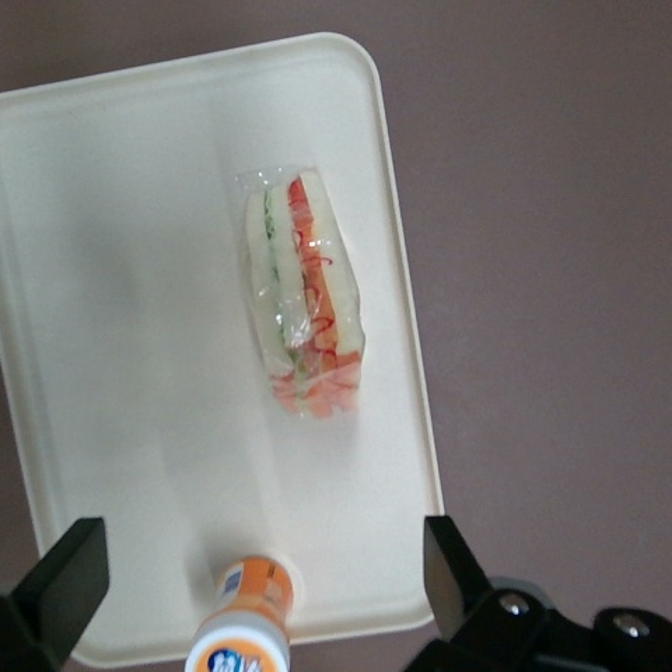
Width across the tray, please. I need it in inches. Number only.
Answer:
10.7
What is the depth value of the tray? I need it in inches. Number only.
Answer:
13.7
